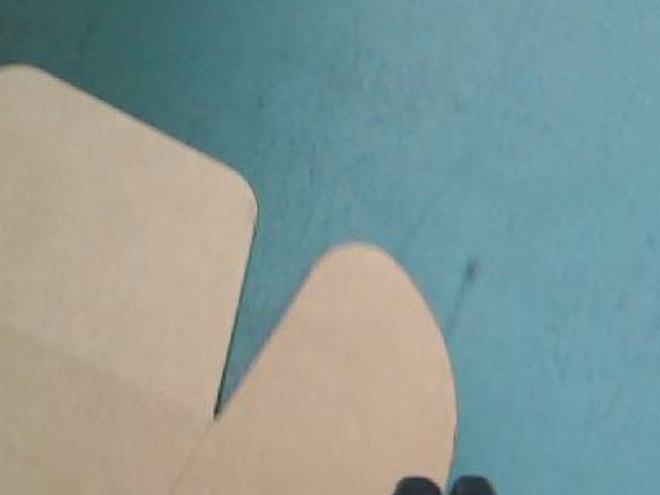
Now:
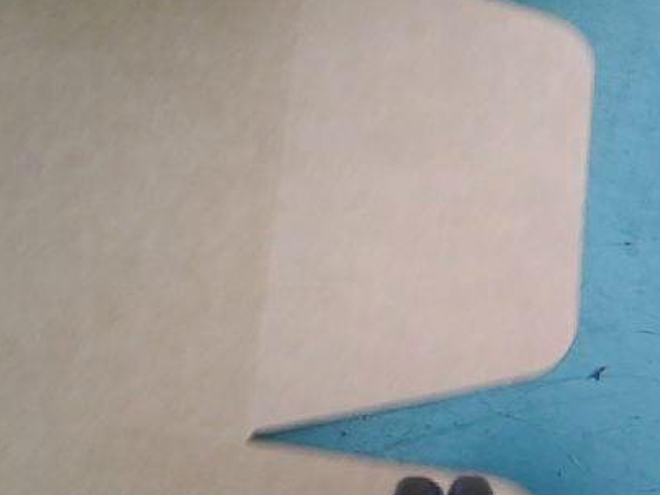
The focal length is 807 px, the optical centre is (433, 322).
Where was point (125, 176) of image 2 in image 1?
out of view
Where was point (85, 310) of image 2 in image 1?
out of view
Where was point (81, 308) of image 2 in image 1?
out of view
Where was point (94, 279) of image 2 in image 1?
out of view
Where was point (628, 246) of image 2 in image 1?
out of view
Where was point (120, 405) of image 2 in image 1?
out of view
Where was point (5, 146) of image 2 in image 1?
out of view
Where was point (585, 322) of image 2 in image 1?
out of view
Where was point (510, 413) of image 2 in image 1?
out of view
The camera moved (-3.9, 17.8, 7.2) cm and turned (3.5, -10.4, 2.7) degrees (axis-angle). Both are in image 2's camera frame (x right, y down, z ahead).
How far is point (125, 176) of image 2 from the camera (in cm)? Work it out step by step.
Match in image 1: out of view, so can't triangulate
Depth ≈ 26.9 cm
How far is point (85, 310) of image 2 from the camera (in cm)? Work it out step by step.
Match in image 1: out of view, so can't triangulate
Depth ≈ 26.2 cm
